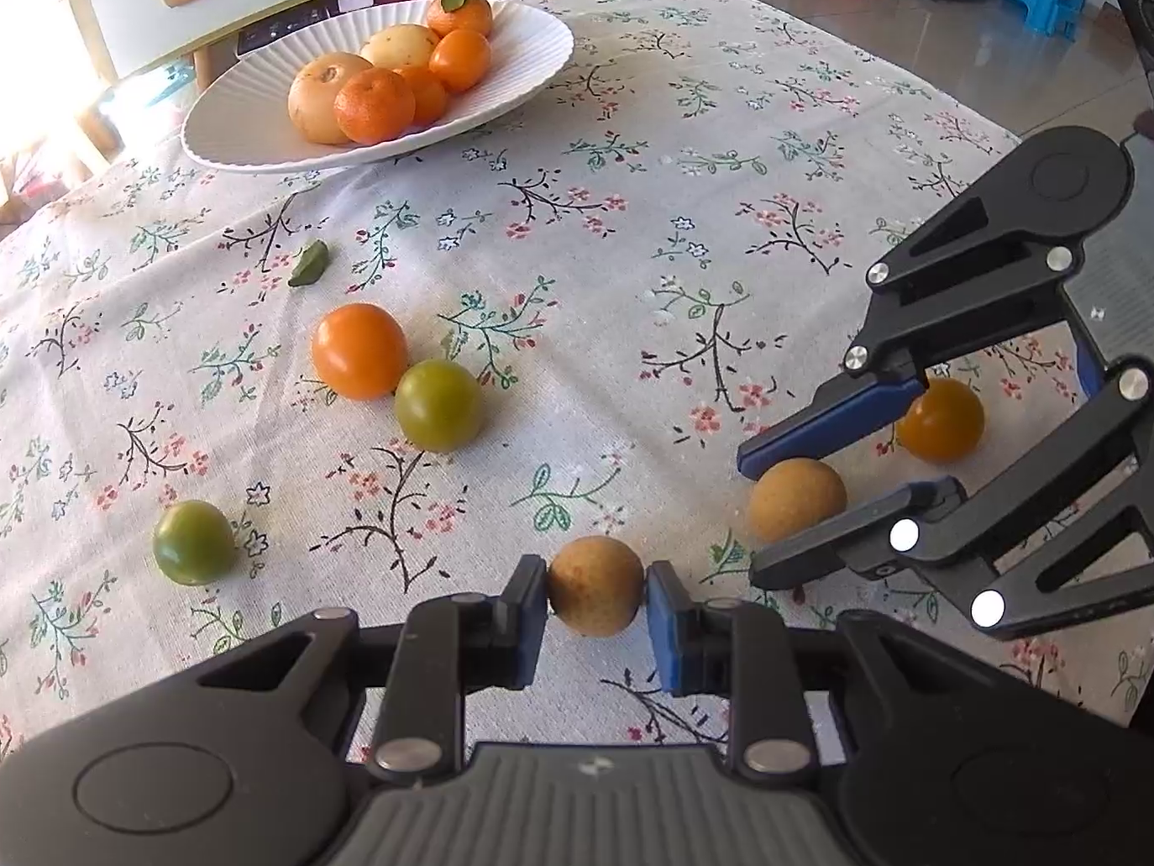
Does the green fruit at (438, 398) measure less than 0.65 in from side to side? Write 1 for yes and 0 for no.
0
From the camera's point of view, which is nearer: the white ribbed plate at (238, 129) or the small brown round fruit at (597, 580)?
The small brown round fruit.
